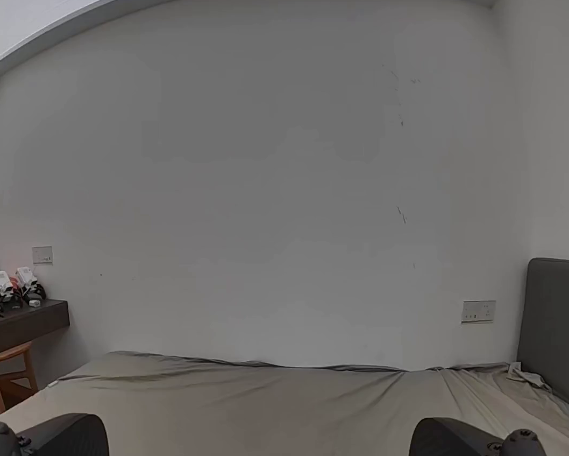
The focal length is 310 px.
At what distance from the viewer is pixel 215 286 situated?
1.248 m

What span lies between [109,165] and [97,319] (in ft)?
2.535

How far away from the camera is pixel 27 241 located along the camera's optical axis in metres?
1.340

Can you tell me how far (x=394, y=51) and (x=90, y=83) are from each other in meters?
1.523

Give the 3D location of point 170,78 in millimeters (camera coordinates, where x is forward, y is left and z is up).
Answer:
(1297, 521, 731)

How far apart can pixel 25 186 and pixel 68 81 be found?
0.659 metres

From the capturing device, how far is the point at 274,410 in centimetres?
84.6

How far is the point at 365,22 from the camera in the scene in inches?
48.51

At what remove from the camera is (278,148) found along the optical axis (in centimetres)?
124.3

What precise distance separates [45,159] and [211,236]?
1.109m

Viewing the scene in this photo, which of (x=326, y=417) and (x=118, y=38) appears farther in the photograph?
(x=118, y=38)

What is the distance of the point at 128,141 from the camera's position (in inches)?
51.27

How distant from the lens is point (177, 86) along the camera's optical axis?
50.84 inches

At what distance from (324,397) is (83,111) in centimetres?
175.8

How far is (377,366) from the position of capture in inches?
46.28

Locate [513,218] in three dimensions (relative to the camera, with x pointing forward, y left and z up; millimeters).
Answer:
(1151, -1035, 83)

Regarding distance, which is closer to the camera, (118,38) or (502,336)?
(502,336)

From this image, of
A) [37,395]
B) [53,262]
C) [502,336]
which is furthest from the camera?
[53,262]

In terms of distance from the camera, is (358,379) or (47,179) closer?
(358,379)

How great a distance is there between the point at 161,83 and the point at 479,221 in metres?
1.559

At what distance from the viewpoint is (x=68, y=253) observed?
1.314m

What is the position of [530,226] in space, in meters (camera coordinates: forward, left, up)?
(1.141, -1.141, 0.057)

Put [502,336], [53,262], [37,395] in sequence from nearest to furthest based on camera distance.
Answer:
[37,395], [502,336], [53,262]
